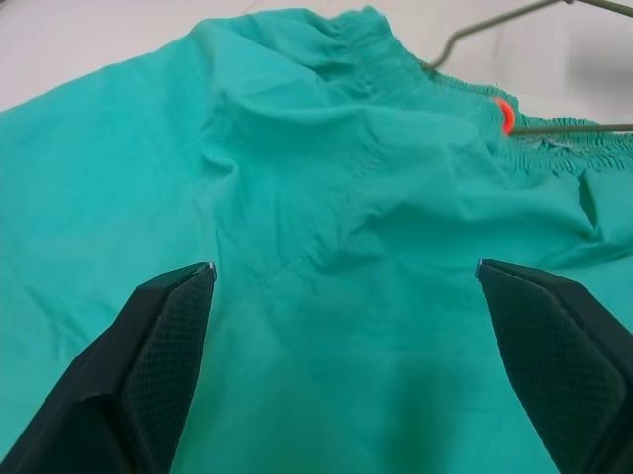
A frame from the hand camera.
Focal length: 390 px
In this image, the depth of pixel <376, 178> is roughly 0.17 meters.
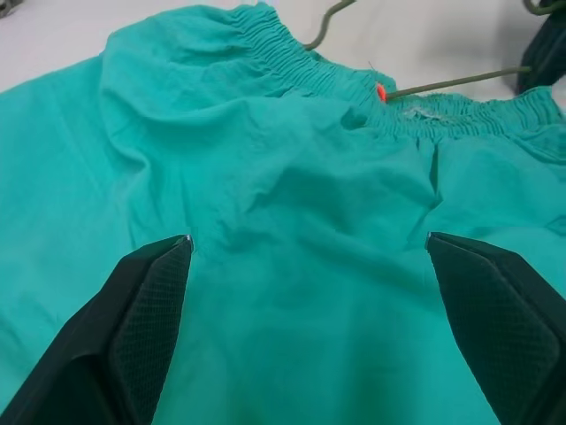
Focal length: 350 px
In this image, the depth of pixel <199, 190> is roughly 0.18 meters.
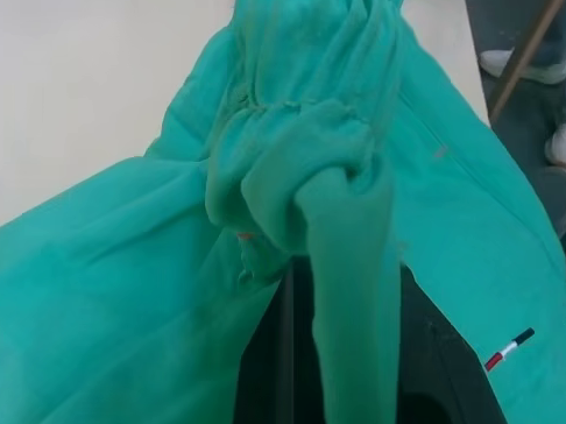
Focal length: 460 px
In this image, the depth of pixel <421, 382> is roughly 0.06 meters.
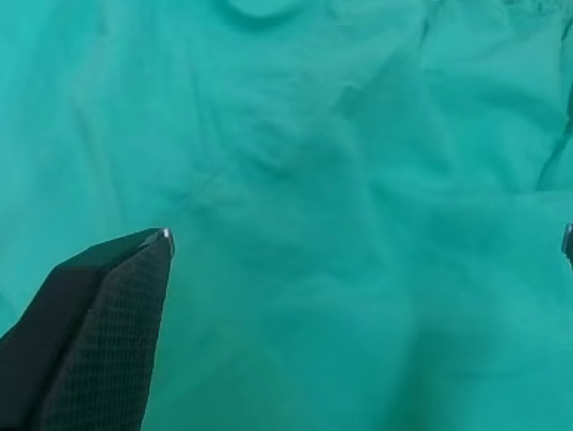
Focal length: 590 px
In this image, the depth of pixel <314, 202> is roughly 0.18 meters.
